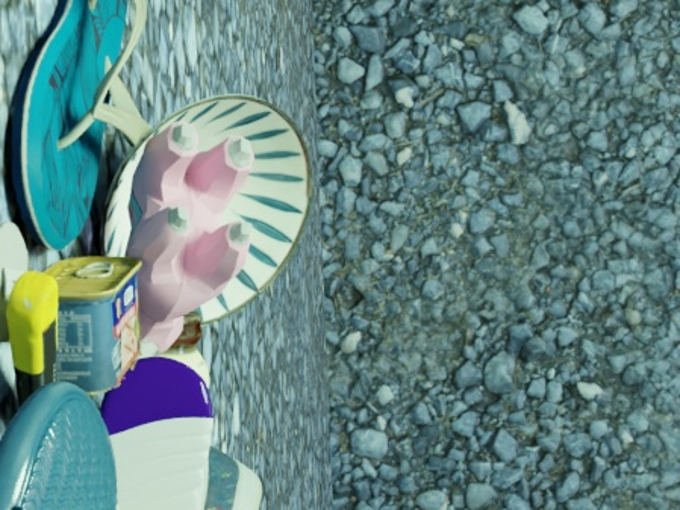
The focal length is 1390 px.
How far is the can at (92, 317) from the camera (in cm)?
79.2
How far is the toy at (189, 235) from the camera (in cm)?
88.1
